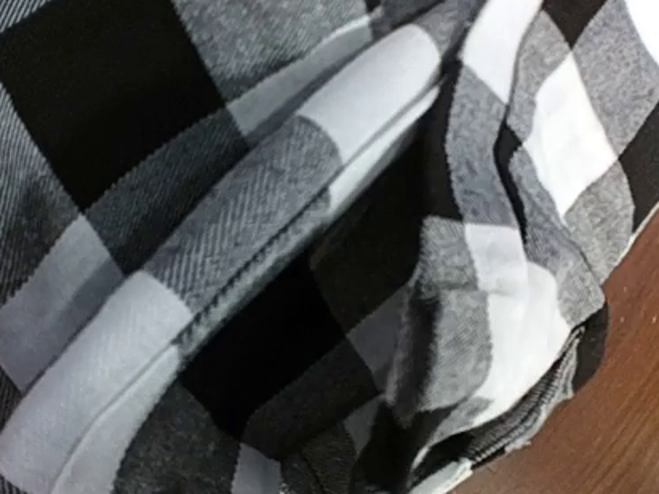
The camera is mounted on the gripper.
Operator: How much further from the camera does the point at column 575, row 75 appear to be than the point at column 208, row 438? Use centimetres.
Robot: 3
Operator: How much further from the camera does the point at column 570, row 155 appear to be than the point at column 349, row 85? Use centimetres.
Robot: 4
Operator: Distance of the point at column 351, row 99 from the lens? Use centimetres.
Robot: 10
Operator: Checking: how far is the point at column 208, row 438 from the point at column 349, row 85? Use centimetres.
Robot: 8
